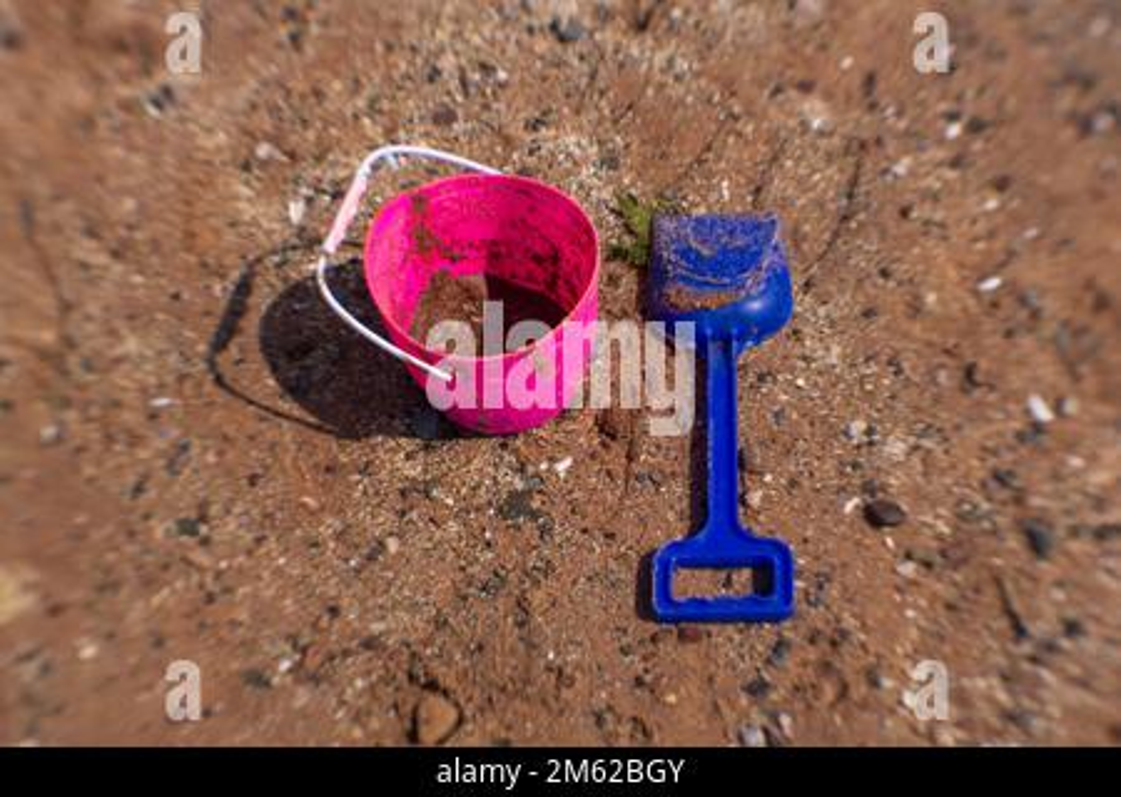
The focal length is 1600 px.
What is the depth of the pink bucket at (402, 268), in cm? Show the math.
Edges: (460, 155), (460, 426)
True size ≈ 17.1 cm
Size in the image = 426 − 155 = 271 px
Distance from the camera = focal length × true size / size in the image = 1600 × 17.1 / 271 = 101.0 cm
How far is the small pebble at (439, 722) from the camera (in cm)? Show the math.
Edges: (433, 692), (433, 745)
True size ≈ 3.1 cm
Size in the image = 745 − 692 = 53 px
Distance from the camera = focal length × true size / size in the image = 1600 × 3.1 / 53 = 93.6 cm
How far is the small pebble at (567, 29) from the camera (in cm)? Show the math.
Edges: (549, 29), (586, 29)
True size ≈ 2.7 cm
Size in the image = 586 − 549 = 37 px
Distance from the camera = focal length × true size / size in the image = 1600 × 2.7 / 37 = 116.8 cm
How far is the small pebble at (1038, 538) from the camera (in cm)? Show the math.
Edges: (1039, 520), (1039, 558)
True size ≈ 2.3 cm
Size in the image = 558 − 520 = 38 px
Distance from the camera = focal length × true size / size in the image = 1600 × 2.3 / 38 = 96.8 cm
